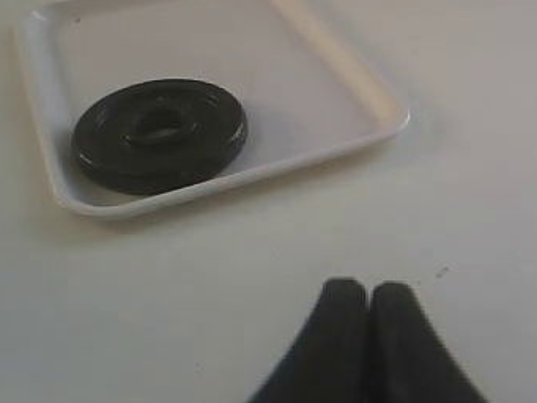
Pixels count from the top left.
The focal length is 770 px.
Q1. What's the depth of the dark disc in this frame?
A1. About 424 mm

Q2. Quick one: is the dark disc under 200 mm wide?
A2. Yes

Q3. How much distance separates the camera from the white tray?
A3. About 551 mm

